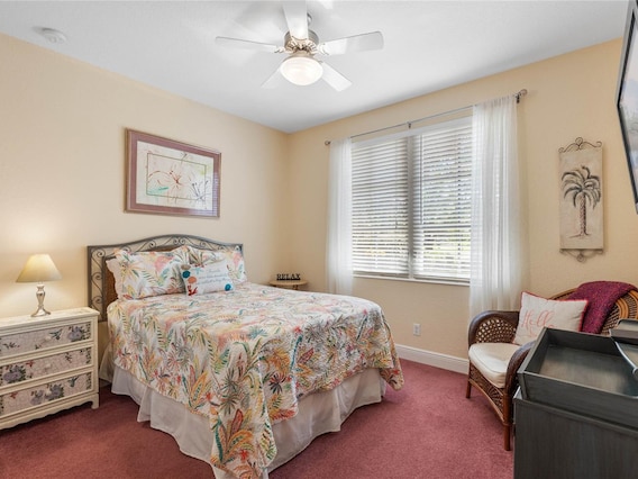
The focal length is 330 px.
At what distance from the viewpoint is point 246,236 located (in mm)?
4207

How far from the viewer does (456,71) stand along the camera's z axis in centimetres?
289

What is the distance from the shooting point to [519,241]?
2728 millimetres

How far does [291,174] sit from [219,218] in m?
1.31

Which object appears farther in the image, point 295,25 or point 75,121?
point 75,121

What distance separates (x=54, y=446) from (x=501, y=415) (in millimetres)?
2784

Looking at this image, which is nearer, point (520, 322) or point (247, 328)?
point (247, 328)

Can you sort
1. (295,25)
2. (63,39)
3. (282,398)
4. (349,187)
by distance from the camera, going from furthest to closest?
(349,187) > (63,39) > (295,25) > (282,398)

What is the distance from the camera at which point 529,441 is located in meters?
0.82

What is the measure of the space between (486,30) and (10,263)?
3881 millimetres

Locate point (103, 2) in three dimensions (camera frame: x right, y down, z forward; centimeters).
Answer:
(-137, -151, 216)

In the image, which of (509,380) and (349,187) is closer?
(509,380)

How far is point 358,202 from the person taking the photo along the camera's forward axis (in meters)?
3.96

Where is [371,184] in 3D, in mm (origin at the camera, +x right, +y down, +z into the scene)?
(623, -645, 3844)

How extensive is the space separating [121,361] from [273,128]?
3249mm

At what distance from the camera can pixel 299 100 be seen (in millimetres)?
3568

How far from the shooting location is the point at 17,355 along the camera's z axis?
2.24m

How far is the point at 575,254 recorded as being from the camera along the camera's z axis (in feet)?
8.29

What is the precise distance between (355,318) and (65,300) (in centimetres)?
238

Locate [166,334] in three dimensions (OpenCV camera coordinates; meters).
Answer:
(-0.96, 0.60, 2.12)

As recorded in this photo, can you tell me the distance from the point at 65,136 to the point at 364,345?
2971 mm

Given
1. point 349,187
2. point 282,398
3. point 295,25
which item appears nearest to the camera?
point 282,398

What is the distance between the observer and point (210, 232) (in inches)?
151
